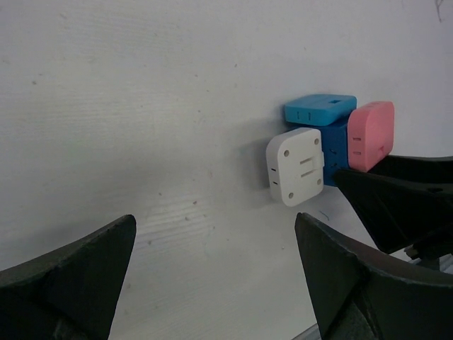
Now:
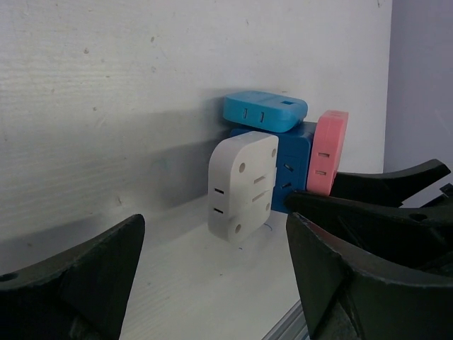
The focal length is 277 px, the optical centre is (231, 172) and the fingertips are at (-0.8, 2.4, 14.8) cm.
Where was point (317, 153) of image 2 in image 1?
[352, 138]
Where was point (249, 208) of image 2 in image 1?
[299, 182]
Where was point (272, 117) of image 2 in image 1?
[316, 115]
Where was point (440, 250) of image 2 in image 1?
out of view
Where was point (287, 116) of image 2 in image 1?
[327, 113]
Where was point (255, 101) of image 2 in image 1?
[305, 105]
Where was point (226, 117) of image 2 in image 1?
[287, 119]
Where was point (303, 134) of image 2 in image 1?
[343, 125]
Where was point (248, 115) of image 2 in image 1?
[300, 116]
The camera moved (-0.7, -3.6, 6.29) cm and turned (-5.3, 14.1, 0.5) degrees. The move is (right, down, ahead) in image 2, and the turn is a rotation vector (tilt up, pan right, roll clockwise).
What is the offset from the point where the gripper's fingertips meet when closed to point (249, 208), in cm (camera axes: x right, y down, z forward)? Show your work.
In image 1: (299, 182)
Lens distortion: small
Corrected for the turn = (299, 182) rotated by (5.3, -14.1, -0.5) degrees = (229, 156)
Disparity in y = 156 - 208 = -52 px
Pixels from centre = 156 - 172 = -16 px
Depth = (focal length * move down - pixels from centre * move ahead) / disparity = (277 * (-3.6) - (-16) * 6.29) / (-52) = (-997.2 - (-100.64)) / (-52) = -896.56 / (-52) = 17.2 cm
Right of the camera = (x - centre x) * depth / focal length = (249 - 231) * 17.2 / 277 = 1.1 cm
Down from the camera = (y - centre y) * depth / focal length = (208 - 172) * 17.2 / 277 = 2.2 cm
Offset = (right, down, depth) - fingertips = (1.1, 2.2, 17.2) - (-0.8, 2.4, 14.8) = (1.9, -0.2, 2.4) cm
Is that point where the fingertips would close? no
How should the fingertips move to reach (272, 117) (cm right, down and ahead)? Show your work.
In image 1: (316, 115)
Lens distortion: small
Corrected for the turn = (316, 115) rotated by (5.3, -14.1, -0.5) degrees = (246, 90)
Disparity in y = 90 - 117 = -27 px
Pixels from centre = 90 - 172 = -82 px
Depth = (focal length * move down - pixels from centre * move ahead) / disparity = (277 * (-3.6) - (-82) * 6.29) / (-27) = (-997.2 - (-515.78)) / (-27) = -481.42 / (-27) = 17.8 cm
Right of the camera = (x - centre x) * depth / focal length = (272 - 231) * 17.8 / 277 = 2.6 cm
Down from the camera = (y - centre y) * depth / focal length = (117 - 172) * 17.8 / 277 = -3.5 cm
Offset = (right, down, depth) - fingertips = (2.6, -3.5, 17.8) - (-0.8, 2.4, 14.8) = (3.4, -5.9, 3.0) cm
Is that point where the fingertips would close? no
